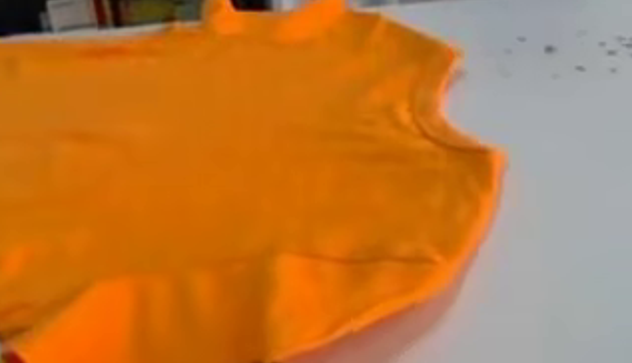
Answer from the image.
Estimate the camera's range to pixel 497,194. Answer: About 349 millimetres.
Estimate the camera's range to pixel 156,8. Answer: About 1842 millimetres.
Estimate the camera's range to pixel 565,108. Answer: About 443 millimetres.
Estimate the camera's range to pixel 389,256. Answer: About 298 millimetres.
Estimate the camera's range to pixel 399,84. Answer: About 487 millimetres.
Estimate the camera's range to pixel 224,212. Answer: About 355 millimetres.
